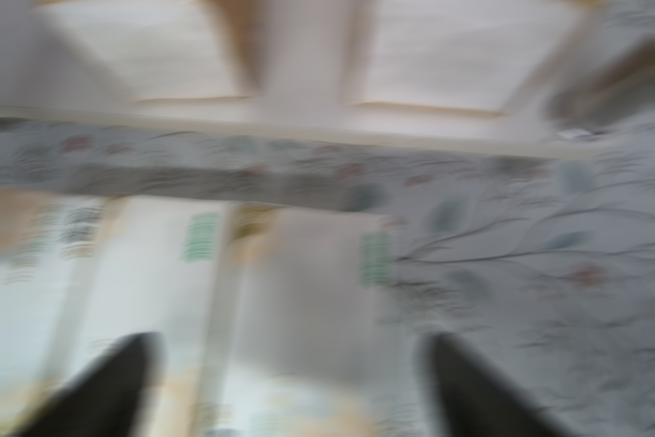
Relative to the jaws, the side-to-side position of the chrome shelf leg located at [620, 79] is 14.6 centimeters right.
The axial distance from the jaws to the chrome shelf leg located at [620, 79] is 7.4 centimeters.
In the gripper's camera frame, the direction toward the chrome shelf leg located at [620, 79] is up.
